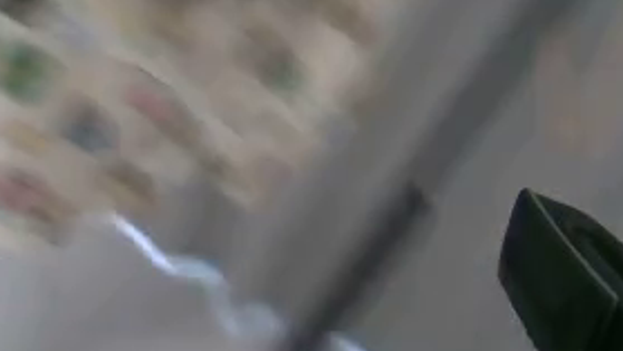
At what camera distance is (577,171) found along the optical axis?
1.24 meters

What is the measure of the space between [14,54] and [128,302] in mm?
910

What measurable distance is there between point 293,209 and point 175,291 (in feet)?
0.99

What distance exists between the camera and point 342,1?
72.3 cm

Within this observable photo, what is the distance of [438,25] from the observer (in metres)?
1.19

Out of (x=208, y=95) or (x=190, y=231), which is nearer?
(x=208, y=95)

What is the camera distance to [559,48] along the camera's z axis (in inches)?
45.84

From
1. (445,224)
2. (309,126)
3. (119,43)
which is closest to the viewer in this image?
(119,43)

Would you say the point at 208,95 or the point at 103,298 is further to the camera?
the point at 103,298

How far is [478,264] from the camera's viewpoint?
1.35m

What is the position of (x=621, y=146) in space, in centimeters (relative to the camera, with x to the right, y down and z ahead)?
(46.3, -4.2, 120.6)

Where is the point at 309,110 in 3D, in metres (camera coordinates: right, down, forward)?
(-0.008, -0.069, 0.786)

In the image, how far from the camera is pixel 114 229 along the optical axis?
4.873ft

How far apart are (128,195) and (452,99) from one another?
678mm

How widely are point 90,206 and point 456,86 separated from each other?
2.361ft

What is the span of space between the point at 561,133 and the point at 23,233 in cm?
88.2

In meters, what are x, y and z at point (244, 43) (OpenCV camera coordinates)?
(-0.065, -0.121, 0.672)

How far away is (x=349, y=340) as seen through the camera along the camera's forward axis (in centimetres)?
152.1

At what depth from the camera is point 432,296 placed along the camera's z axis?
1409 mm

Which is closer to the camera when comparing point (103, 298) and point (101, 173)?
point (101, 173)

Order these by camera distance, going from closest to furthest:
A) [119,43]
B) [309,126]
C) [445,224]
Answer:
[119,43] < [309,126] < [445,224]

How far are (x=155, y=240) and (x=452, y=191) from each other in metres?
0.60

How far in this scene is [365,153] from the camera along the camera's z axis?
51.22 inches
